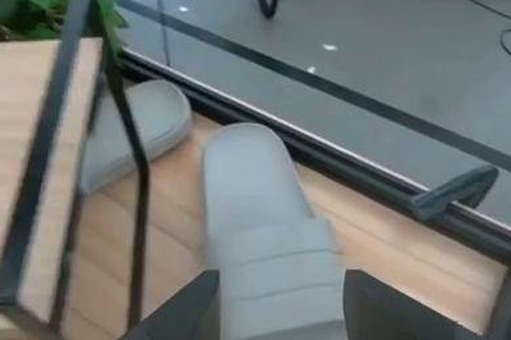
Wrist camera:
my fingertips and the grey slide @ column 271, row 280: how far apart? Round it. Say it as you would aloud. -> Seventeen centimetres
